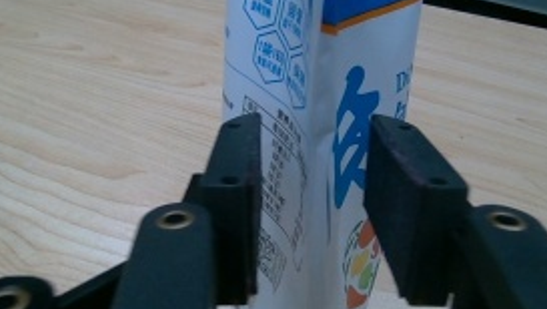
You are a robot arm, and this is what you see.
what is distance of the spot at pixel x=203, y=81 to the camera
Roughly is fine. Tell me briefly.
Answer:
About 13 in.
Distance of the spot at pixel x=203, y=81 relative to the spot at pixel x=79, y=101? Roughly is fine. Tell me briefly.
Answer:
Somewhere around 3 in.
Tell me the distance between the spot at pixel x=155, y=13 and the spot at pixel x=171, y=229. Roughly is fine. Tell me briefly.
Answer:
~15 in
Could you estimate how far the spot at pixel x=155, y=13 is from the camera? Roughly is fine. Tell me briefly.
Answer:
Looks like 16 in.
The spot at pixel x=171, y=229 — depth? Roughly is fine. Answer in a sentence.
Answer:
It's roughly 3 in from the lens.
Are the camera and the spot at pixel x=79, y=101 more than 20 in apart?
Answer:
No.
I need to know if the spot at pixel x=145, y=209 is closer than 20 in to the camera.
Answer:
Yes.
